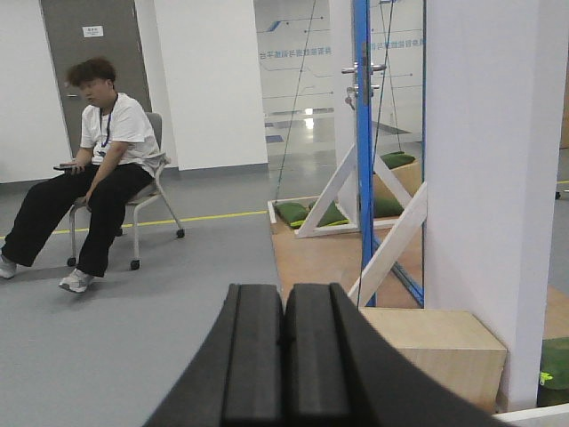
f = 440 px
### Can you estimate how far the white wall panel at (x=488, y=178) is from the person at (x=101, y=169), in meters? A rough figure will do. Use a full sentence.
A straight line from the person at (x=101, y=169) to the white wall panel at (x=488, y=178) would be 2.0m long.

### What's the distance to the spot at pixel (x=486, y=279) from the camera position, in meters? A rough figure will do. Use a full sentence.
Looking through the camera, the spot at pixel (x=486, y=279) is about 1.3m away.

### Which is farther away in this picture, the person at (x=101, y=169) or the white wall panel at (x=488, y=178)? Use a full sentence.
Between the white wall panel at (x=488, y=178) and the person at (x=101, y=169), the one that lies farther from the camera is the person.

### Not the pixel distance, the real one: how far is the spot at pixel (x=212, y=383) from the spot at pixel (x=120, y=261), in meters? A rough figure will do. Use a full sentence.
The spot at pixel (x=212, y=383) and the spot at pixel (x=120, y=261) are 2.9m apart.

